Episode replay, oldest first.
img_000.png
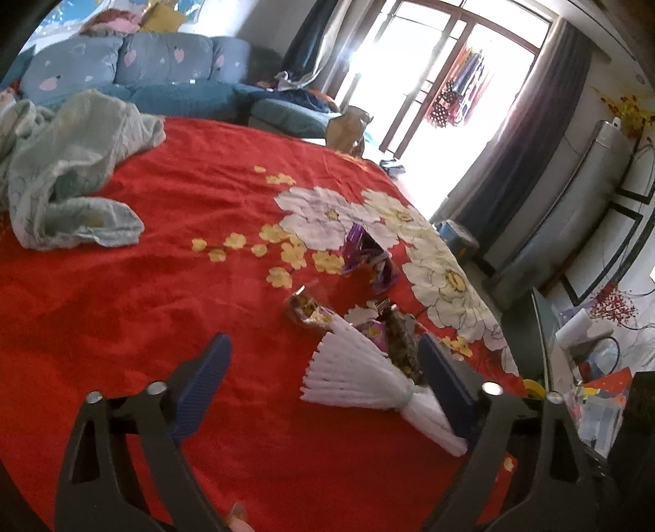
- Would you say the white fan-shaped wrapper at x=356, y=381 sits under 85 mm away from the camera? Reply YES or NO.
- NO.
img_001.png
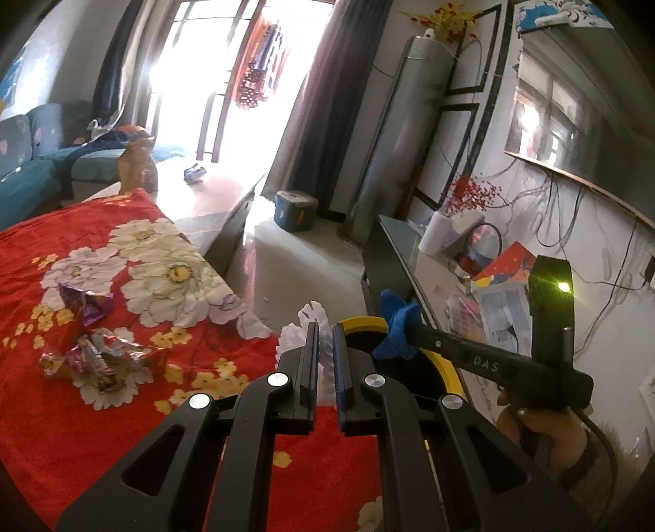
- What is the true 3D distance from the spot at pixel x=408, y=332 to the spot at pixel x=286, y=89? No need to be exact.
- The actual distance between the spot at pixel x=408, y=332 and the spot at pixel x=286, y=89 is close to 2842 mm.
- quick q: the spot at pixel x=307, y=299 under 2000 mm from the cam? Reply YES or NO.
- YES.
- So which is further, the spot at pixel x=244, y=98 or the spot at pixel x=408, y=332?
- Of the spot at pixel x=244, y=98 and the spot at pixel x=408, y=332, the camera is farther from the spot at pixel x=244, y=98.
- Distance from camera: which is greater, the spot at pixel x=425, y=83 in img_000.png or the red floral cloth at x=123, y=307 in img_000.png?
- Between the spot at pixel x=425, y=83 in img_000.png and the red floral cloth at x=123, y=307 in img_000.png, the greater distance from the camera belongs to the spot at pixel x=425, y=83 in img_000.png.
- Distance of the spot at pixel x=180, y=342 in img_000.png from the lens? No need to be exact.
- The depth of the spot at pixel x=180, y=342 in img_000.png is 132 mm.
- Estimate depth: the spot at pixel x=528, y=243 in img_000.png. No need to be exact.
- The z-distance from the camera to the spot at pixel x=528, y=243 in img_000.png is 1409 mm.
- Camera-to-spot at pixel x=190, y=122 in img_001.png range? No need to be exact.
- The distance between the camera and the spot at pixel x=190, y=122 in img_001.png comes out to 1950 mm.
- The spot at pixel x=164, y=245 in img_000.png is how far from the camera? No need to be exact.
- From where the picture was taken, the spot at pixel x=164, y=245 in img_000.png is about 177 mm away.
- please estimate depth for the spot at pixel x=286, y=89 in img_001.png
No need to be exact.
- The spot at pixel x=286, y=89 in img_001.png lies at roughly 2187 mm from the camera.
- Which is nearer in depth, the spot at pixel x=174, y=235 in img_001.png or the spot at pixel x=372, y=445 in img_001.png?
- From the camera's viewpoint, the closer of the spot at pixel x=174, y=235 in img_001.png and the spot at pixel x=372, y=445 in img_001.png is the spot at pixel x=372, y=445 in img_001.png.
